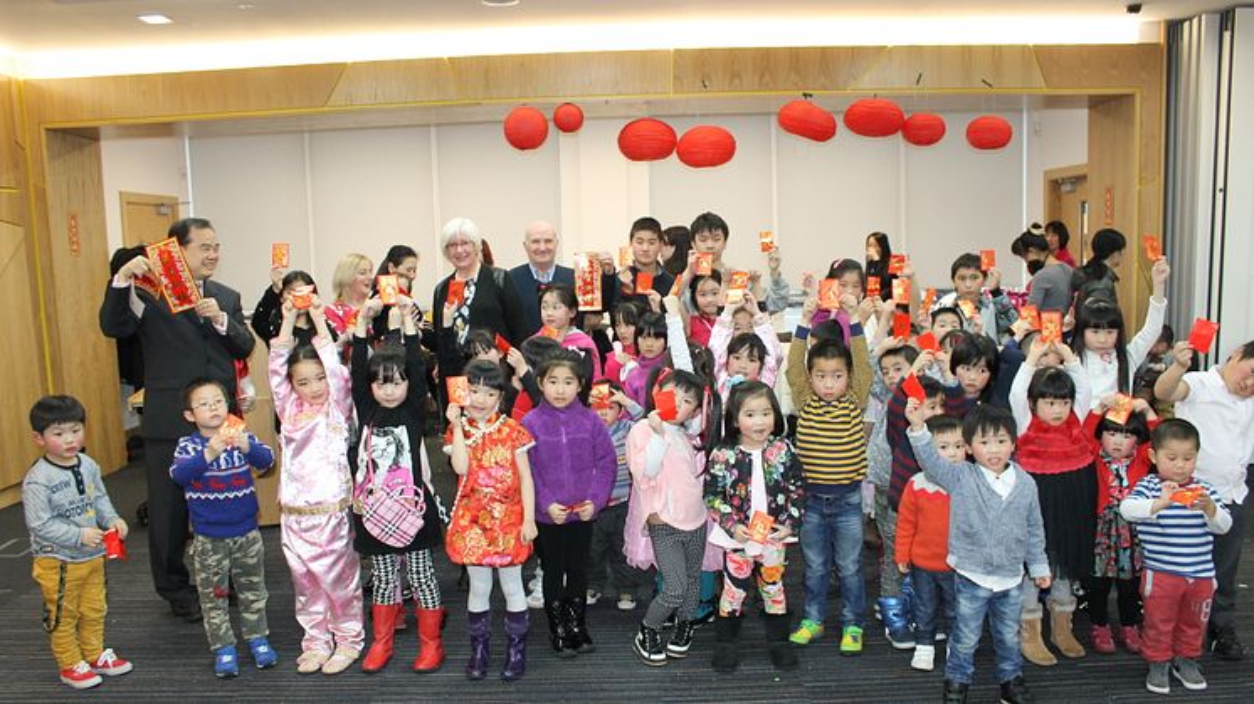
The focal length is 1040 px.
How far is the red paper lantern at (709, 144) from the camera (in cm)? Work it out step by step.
Edges: (676, 146), (736, 146)
Actual size ≈ 34.5 cm
Apparent size = 736 - 676 = 60 px
Depth = focal length × actual size / apparent size = 1040 × 34.5 / 60 = 598.0 cm
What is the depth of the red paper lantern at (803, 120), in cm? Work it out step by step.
Edges: (778, 111), (837, 130)
Actual size ≈ 35.2 cm
Apparent size = √((837 - 778)² + (130 - 111)²) = 62 px
Depth = focal length × actual size / apparent size = 1040 × 35.2 / 62 = 590.5 cm
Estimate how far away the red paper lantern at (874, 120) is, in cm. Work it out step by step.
Edges: (843, 117), (905, 117)
Actual size ≈ 35.1 cm
Apparent size = 905 - 843 = 62 px
Depth = focal length × actual size / apparent size = 1040 × 35.1 / 62 = 588.8 cm
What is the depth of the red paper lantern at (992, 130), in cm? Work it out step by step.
Edges: (965, 132), (1013, 132)
Actual size ≈ 30.2 cm
Apparent size = 1013 - 965 = 48 px
Depth = focal length × actual size / apparent size = 1040 × 30.2 / 48 = 654.3 cm
